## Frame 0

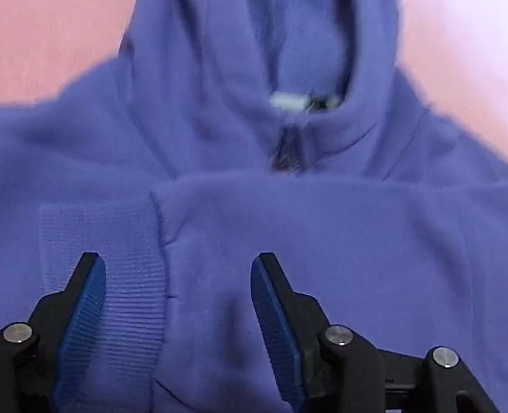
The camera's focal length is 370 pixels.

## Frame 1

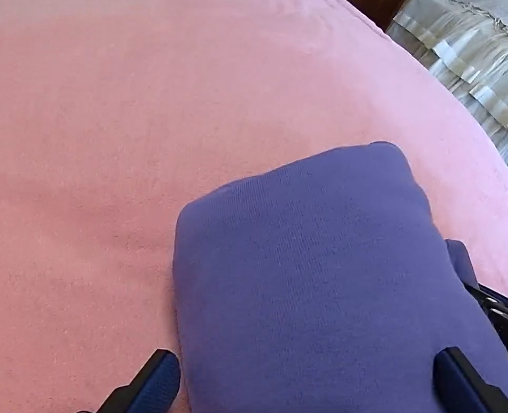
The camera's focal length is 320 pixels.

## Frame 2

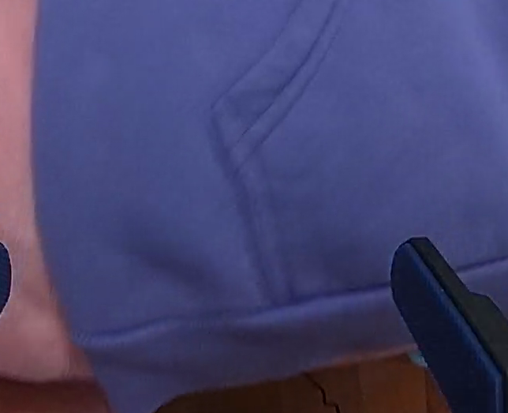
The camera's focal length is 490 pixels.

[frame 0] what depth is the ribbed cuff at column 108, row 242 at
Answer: 14.4 centimetres
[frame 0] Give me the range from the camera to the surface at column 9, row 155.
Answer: 13.0 centimetres
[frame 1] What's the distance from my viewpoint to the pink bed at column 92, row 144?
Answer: 20.4 centimetres
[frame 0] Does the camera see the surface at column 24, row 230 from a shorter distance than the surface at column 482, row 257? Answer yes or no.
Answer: Yes
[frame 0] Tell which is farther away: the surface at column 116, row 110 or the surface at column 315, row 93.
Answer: The surface at column 315, row 93
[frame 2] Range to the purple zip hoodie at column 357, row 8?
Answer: 18.1 centimetres
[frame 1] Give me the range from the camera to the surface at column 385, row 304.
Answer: 10.7 centimetres
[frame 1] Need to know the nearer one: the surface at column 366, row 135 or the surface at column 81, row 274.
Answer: The surface at column 81, row 274
